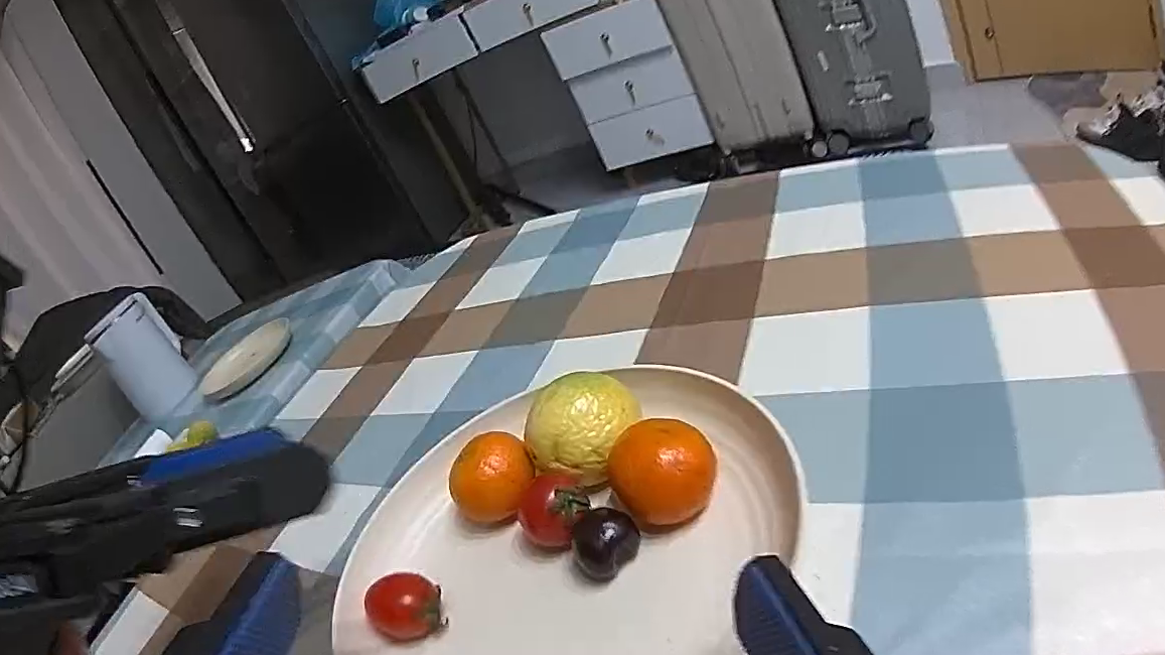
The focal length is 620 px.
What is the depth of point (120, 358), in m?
1.065
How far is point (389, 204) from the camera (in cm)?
236.7
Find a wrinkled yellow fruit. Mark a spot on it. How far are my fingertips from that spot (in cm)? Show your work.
Where the fingertips would meet: pixel (523, 574), depth ≈ 12.9 cm
Wrinkled yellow fruit: pixel (581, 412), depth ≈ 26.3 cm
Ahead = object depth - fingertip depth = 26.3 - 12.9 = 13.4 cm
Right of the fingertips ≈ 2.6 cm
Down from the fingertips ≈ -3.3 cm
Total distance = √(ahead² + right² + down²) = √(13.4² + 2.6² + (-3.3)²) = 14.0 cm
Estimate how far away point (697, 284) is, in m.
0.389
